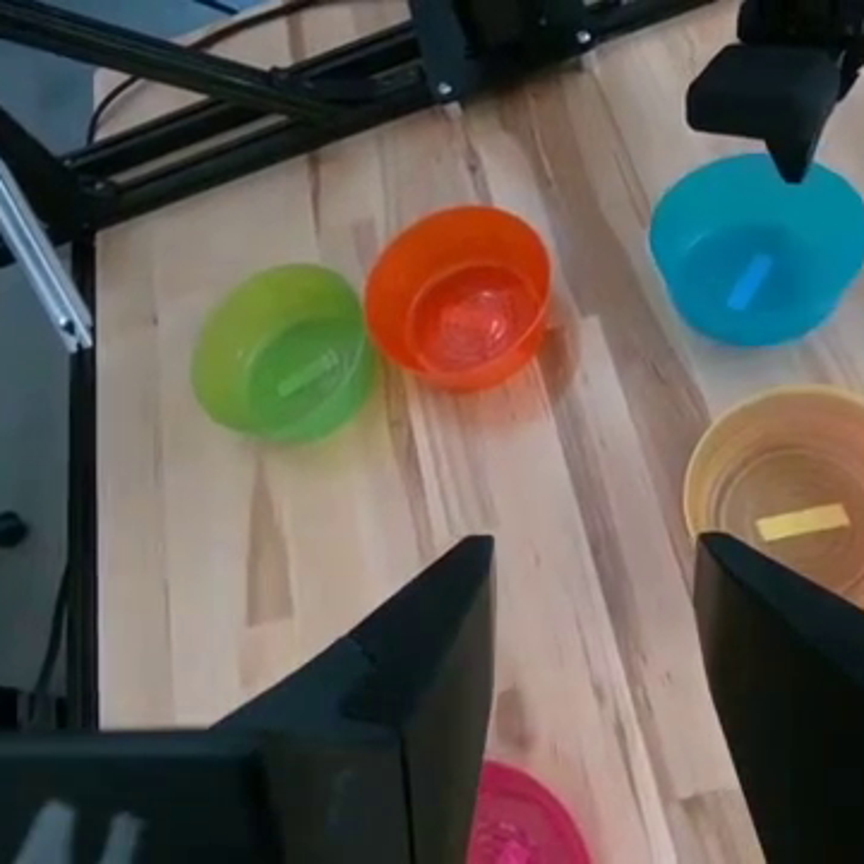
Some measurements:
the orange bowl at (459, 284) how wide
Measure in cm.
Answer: I'd put it at 11.6 centimeters.
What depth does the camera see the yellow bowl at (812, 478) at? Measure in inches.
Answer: 16.6 inches or so.
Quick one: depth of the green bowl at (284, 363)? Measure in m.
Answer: Roughly 0.529 meters.
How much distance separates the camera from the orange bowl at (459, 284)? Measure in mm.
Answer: 521 millimeters, roughly.
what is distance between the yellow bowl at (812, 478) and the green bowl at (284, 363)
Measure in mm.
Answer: My estimate is 346 millimeters.
